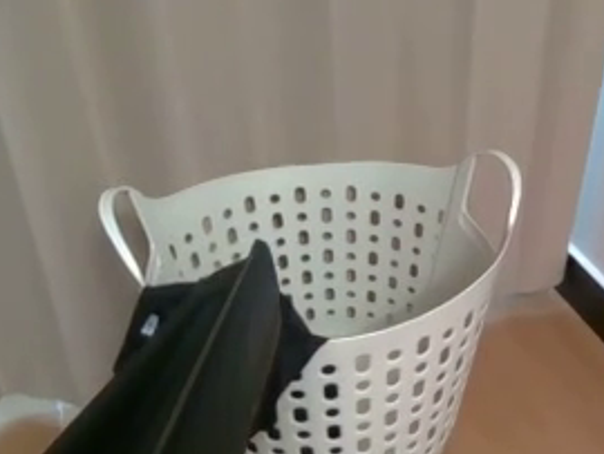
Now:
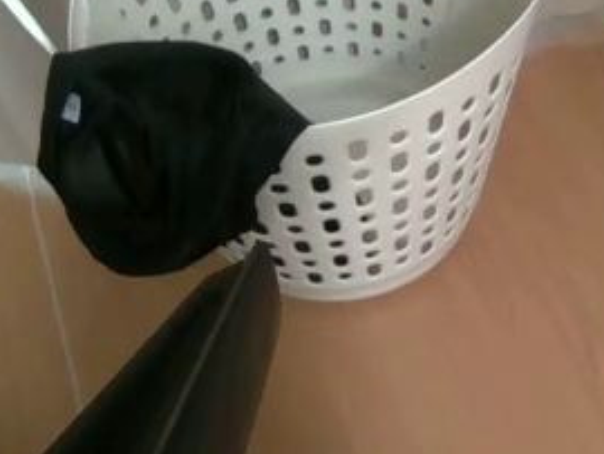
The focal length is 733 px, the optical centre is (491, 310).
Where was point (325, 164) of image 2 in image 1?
[336, 373]
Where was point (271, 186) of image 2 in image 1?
[291, 392]
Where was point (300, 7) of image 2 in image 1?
[312, 278]
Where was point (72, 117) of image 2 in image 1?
[148, 331]
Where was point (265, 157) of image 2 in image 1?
[293, 362]
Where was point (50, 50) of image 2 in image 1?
[141, 284]
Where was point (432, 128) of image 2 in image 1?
[420, 350]
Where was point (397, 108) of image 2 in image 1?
[394, 330]
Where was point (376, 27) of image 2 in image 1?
[371, 295]
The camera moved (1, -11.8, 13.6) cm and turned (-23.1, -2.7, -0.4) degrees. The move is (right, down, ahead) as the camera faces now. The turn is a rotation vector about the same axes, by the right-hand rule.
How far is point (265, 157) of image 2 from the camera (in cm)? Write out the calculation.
Same point in image 1: (293, 362)
Lens distortion: small
Corrected for the turn = (293, 362) rotated by (23.1, 2.7, 0.4) degrees = (321, 57)
Parallax in y = 57 - 157 = -100 px
Pixels from centre = 57 - 310 = -253 px
Depth = (focal length * move down - pixels from centre * move ahead) / parallax = (733 * (-11.8) - (-253) * 13.6) / (-100) = (-8649.4 - (-3440.8)) / (-100) = -5208.6 / (-100) = 52.1 cm
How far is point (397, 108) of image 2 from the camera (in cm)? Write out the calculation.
Same point in image 1: (394, 330)
Lens distortion: small
Corrected for the turn = (394, 330) rotated by (23.1, 2.7, 0.4) degrees = (424, 21)
Parallax in y = 21 - 108 = -87 px
Pixels from centre = 21 - 310 = -289 px
Depth = (focal length * move down - pixels from centre * move ahead) / parallax = (733 * (-11.8) - (-289) * 13.6) / (-87) = (-8649.4 - (-3930.4)) / (-87) = -4719 / (-87) = 54.2 cm
